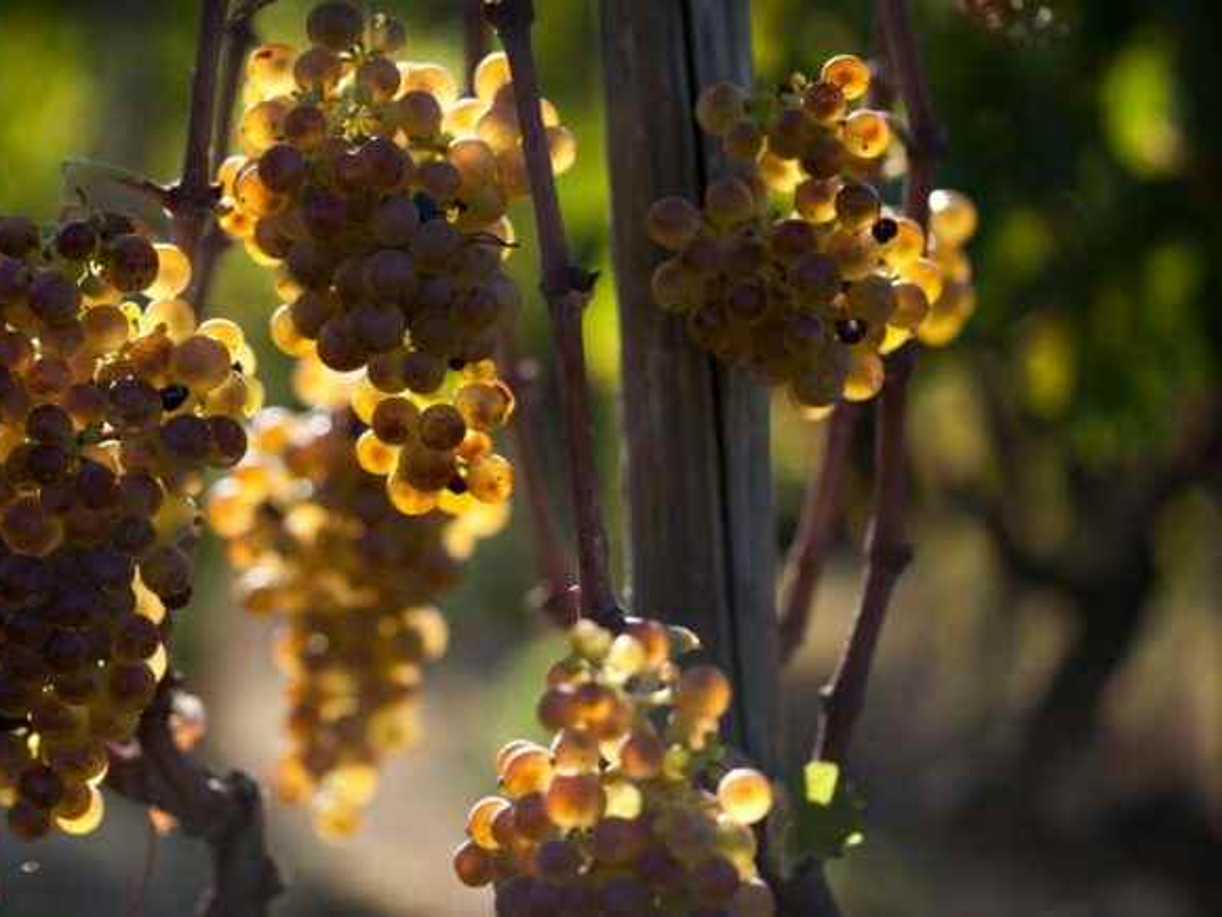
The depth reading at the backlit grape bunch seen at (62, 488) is 1.01 m.
